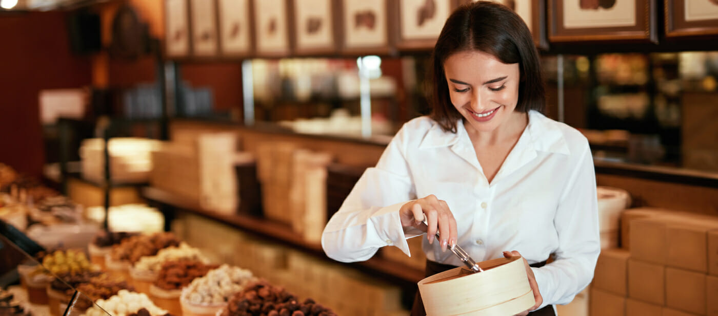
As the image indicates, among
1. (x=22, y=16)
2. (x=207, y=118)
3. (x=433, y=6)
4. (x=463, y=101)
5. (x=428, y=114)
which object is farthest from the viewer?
(x=22, y=16)

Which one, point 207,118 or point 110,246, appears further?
point 207,118

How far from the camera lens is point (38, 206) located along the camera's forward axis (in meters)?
3.60

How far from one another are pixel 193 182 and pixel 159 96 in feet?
3.90

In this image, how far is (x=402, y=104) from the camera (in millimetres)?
7793

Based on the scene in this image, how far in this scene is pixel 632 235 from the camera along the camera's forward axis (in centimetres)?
205

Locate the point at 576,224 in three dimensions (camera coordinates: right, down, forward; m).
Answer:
(0.49, 0.15, 1.49)

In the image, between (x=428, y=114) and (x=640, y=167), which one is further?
(x=640, y=167)

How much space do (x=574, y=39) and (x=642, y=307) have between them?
906 mm

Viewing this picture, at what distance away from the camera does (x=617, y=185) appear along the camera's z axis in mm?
2293

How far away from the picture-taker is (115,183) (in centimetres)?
493

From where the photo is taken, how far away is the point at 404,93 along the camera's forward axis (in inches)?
309

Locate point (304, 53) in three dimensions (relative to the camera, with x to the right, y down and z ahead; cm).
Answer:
(-30, -58, 366)

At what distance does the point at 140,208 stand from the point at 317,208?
218 cm

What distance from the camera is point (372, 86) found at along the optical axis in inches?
305

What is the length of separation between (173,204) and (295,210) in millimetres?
1346

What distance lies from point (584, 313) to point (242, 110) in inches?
220

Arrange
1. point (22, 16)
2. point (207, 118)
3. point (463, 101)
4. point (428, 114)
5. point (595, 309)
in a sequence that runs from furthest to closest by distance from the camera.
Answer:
point (22, 16) > point (207, 118) > point (595, 309) > point (428, 114) > point (463, 101)

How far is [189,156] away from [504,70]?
3.28m

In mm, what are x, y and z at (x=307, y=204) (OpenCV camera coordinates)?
(-258, 236, 3357)

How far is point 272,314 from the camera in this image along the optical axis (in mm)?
1630

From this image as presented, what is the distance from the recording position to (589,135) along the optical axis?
16.3ft
